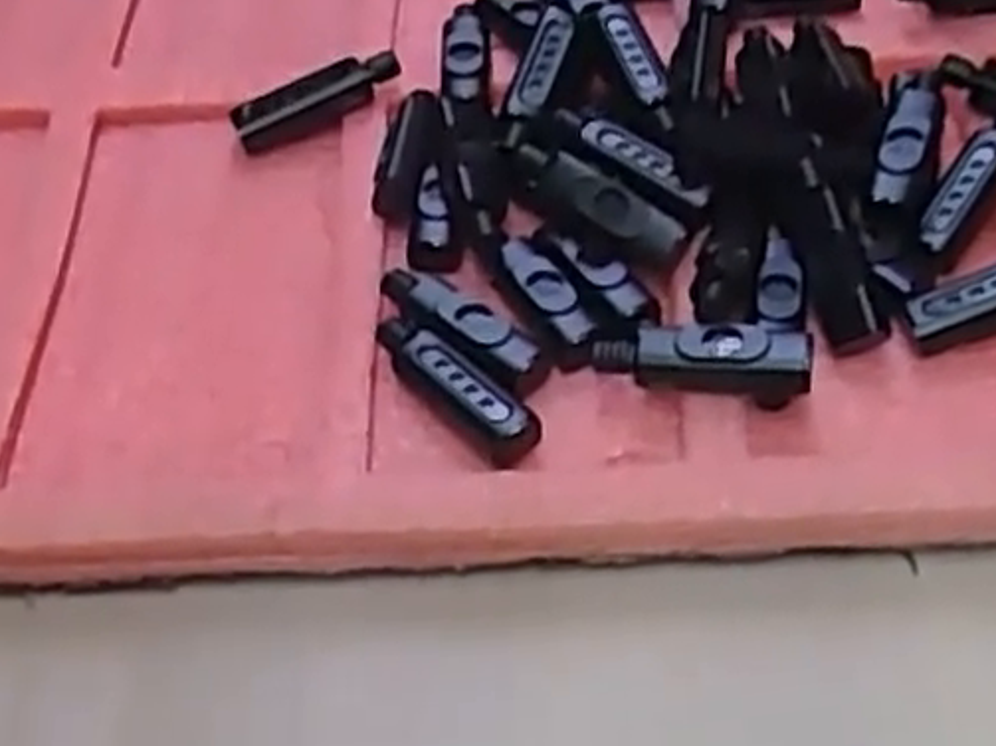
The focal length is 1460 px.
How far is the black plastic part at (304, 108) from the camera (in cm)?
46.8
